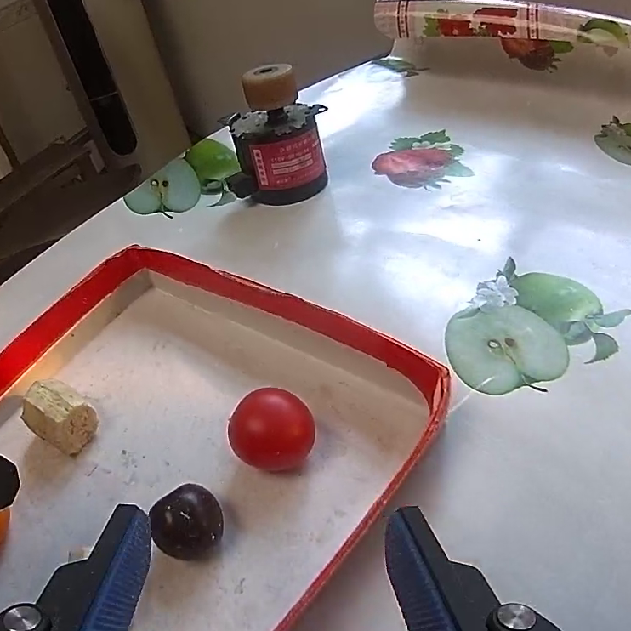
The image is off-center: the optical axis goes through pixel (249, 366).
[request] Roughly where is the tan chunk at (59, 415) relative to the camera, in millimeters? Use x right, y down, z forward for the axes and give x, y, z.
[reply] (-92, 15, 223)
